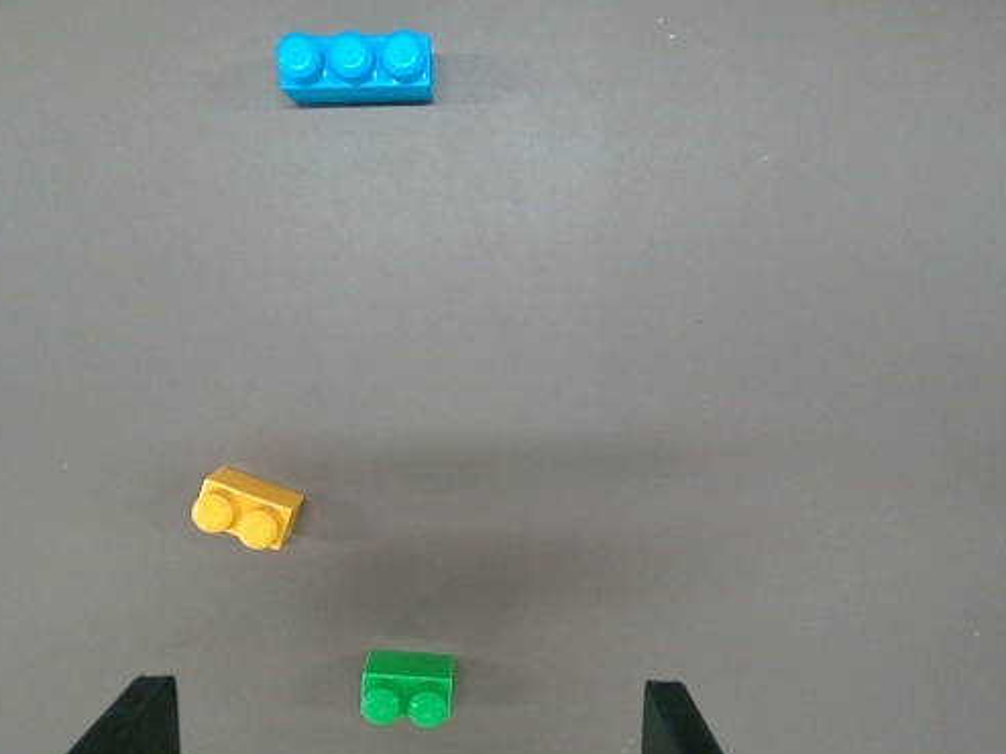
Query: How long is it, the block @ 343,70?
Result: That's around 92 mm.
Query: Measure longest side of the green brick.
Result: I'd say 63 mm.
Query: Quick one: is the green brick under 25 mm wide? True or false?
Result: False.
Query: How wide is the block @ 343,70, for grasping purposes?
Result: 43 mm wide.
